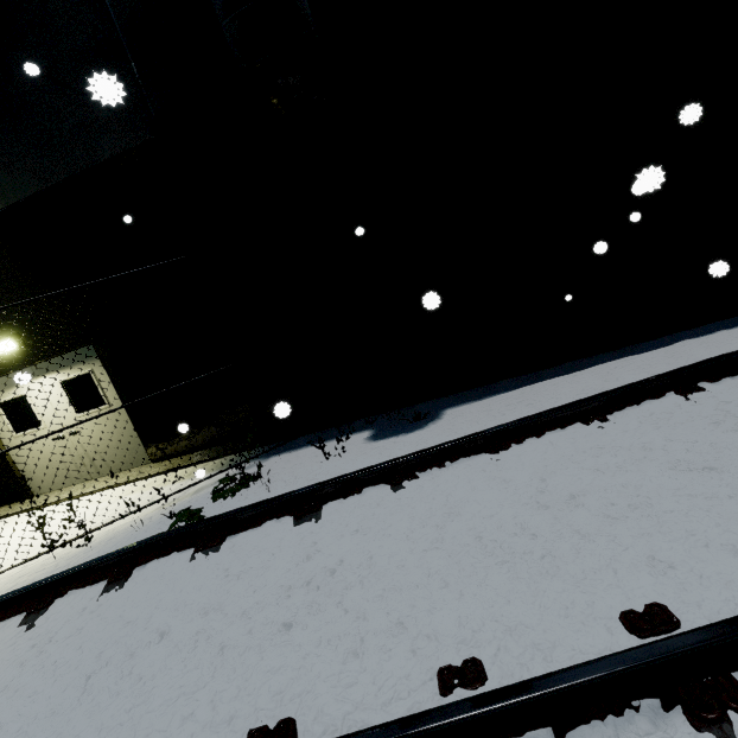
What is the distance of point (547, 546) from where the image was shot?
2.20 meters

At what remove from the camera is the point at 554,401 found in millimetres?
3885

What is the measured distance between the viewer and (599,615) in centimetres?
172

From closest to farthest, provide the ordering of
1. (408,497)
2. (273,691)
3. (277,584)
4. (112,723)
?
1. (273,691)
2. (112,723)
3. (277,584)
4. (408,497)

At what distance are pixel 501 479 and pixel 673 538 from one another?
1120mm

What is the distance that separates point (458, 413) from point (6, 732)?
4.26 meters

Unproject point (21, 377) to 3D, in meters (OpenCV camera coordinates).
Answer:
(-4.23, 0.12, 4.66)

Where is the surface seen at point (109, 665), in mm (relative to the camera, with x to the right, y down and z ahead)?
(-1668, 1912, 2465)

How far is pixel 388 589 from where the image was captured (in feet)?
7.52

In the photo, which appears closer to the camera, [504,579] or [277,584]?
[504,579]

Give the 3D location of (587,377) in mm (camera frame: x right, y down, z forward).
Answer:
(2514, 111, 4338)

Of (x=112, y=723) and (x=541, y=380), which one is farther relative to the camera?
(x=541, y=380)

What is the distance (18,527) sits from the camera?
6.66 meters

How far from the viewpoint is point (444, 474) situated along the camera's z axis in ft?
10.8

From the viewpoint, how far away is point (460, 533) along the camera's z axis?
2535 mm

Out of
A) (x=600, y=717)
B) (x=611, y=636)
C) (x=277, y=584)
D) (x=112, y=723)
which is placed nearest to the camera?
(x=600, y=717)

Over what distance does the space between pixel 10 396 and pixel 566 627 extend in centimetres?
970

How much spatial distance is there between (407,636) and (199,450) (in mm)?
6198

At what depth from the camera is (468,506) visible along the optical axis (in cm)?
278

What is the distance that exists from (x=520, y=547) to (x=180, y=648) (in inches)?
86.1

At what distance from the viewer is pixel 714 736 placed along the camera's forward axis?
1.25 m

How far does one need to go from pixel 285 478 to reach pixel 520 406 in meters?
2.70

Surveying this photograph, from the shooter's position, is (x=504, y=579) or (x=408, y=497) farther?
(x=408, y=497)
